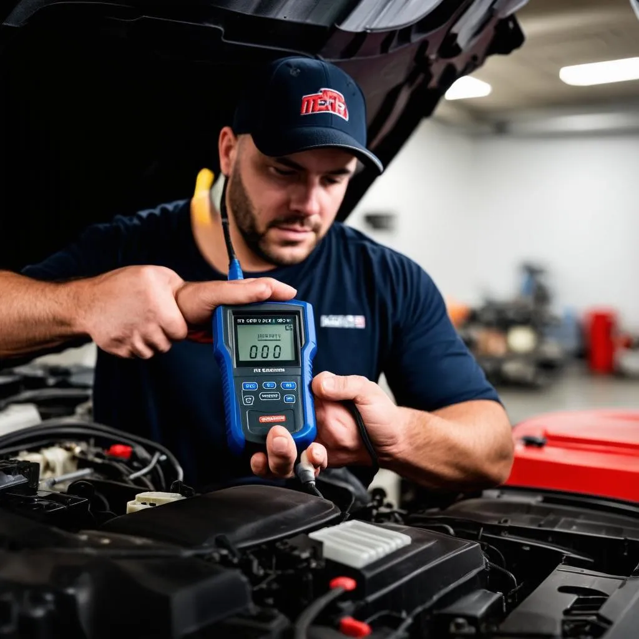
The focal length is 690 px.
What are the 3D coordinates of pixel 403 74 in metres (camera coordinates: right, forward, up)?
(0.17, 1.39, 0.49)

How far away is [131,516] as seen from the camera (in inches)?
24.5

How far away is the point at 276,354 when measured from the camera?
3.00 ft

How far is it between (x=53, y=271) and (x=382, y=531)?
0.93 m

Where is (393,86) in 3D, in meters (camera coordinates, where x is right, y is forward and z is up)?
(0.15, 1.42, 0.48)

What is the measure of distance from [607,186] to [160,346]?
754cm

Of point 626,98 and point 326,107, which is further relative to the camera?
point 626,98

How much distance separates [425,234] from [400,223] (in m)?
0.65

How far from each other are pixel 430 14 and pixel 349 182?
42 centimetres

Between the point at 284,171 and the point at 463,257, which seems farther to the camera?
the point at 463,257

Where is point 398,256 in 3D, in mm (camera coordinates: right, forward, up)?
(166, 1448, 133)

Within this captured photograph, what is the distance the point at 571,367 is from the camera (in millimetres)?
7309

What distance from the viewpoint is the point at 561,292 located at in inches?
308

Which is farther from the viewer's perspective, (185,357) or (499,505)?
(185,357)

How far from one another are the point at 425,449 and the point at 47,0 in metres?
0.85

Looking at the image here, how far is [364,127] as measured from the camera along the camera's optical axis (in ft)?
4.11

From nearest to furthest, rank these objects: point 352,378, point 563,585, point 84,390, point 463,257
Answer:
point 563,585 → point 352,378 → point 84,390 → point 463,257

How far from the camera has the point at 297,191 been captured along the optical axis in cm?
122

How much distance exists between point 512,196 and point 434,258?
148cm

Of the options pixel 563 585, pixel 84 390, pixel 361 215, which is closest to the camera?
pixel 563 585

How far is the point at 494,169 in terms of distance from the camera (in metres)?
7.98

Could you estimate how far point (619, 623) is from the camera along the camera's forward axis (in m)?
0.58

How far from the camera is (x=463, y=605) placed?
0.61 metres
